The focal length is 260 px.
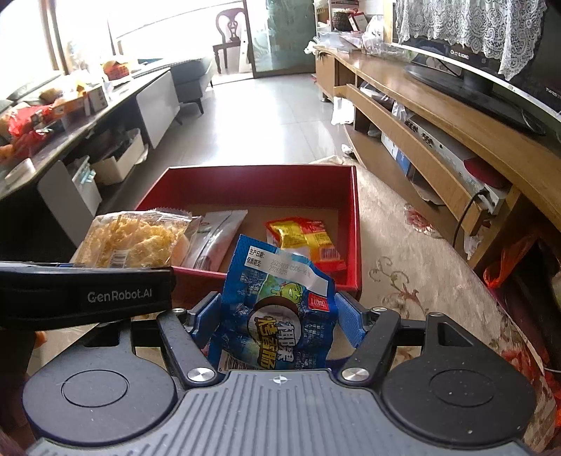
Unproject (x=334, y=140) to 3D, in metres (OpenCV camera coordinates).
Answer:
(0.238, -0.432, 1.086)

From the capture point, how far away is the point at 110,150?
0.77 m

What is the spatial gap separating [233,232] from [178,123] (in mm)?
1453

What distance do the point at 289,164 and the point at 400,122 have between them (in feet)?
1.11

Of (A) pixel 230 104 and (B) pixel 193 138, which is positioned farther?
(A) pixel 230 104

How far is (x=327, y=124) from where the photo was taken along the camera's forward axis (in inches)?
48.12

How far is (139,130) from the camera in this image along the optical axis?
0.85m

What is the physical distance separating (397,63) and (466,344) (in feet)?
3.35

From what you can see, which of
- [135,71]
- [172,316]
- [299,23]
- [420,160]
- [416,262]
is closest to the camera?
[172,316]

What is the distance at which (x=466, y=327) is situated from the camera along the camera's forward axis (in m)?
0.22

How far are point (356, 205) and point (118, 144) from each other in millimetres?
914

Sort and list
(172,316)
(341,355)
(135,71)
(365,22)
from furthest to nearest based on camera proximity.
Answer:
1. (135,71)
2. (365,22)
3. (341,355)
4. (172,316)

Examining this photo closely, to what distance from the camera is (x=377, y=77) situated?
0.53 metres

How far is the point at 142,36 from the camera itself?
2320mm

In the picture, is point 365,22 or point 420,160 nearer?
point 420,160

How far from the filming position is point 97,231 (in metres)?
0.16

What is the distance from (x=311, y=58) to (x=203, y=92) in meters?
1.35

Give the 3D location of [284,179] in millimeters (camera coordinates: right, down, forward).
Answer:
(5, -76, 339)

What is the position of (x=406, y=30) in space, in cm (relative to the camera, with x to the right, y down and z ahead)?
(40.1, -66.0, 56.3)

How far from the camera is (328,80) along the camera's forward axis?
1177 mm

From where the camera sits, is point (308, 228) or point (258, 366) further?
point (308, 228)

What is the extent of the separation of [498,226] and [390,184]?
359mm

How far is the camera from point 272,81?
2009 millimetres
